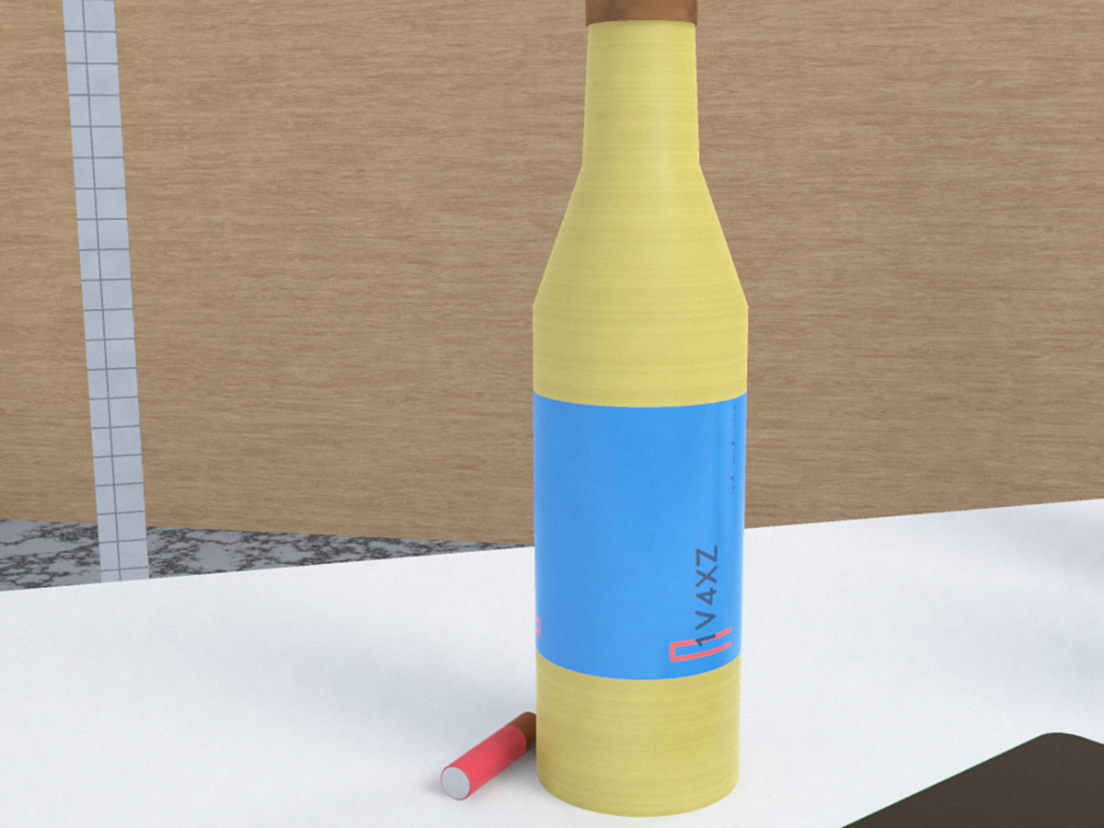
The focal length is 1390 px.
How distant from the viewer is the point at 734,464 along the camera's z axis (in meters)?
0.380

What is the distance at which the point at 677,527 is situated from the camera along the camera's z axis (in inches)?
14.59

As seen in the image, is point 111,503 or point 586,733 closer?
point 586,733

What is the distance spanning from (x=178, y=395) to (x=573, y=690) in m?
3.368

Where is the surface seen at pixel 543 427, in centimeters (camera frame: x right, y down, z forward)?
(-0.2, 0.4, 38.2)

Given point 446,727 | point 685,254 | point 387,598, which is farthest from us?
point 387,598

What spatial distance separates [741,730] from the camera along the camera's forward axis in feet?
1.452

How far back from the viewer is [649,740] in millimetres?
380

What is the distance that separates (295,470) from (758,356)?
1.215 m

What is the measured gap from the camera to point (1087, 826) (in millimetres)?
360

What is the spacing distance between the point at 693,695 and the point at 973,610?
21.8cm

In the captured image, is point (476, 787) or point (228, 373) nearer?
point (476, 787)

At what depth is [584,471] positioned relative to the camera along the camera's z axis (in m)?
0.371

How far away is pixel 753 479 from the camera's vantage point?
3357 mm

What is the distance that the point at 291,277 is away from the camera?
3.491 m

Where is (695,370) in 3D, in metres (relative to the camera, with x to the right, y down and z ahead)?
(0.038, -0.011, 0.365)

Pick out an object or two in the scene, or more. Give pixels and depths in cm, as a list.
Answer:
- bottle [639,444]: 36.5 cm

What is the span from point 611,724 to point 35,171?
11.589 feet
